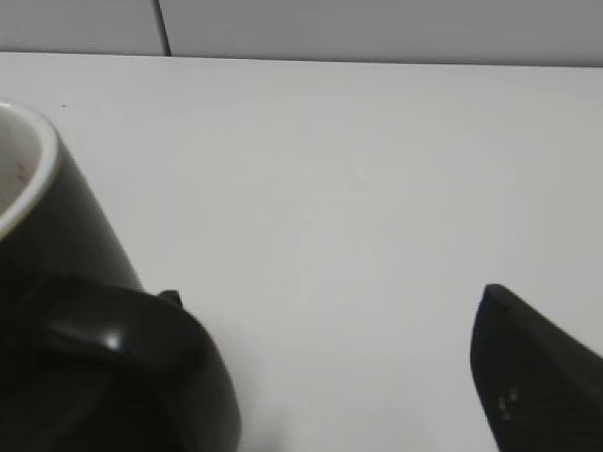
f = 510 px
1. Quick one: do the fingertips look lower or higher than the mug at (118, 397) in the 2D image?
Higher
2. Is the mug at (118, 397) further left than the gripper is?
Yes
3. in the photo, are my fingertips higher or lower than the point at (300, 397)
Higher
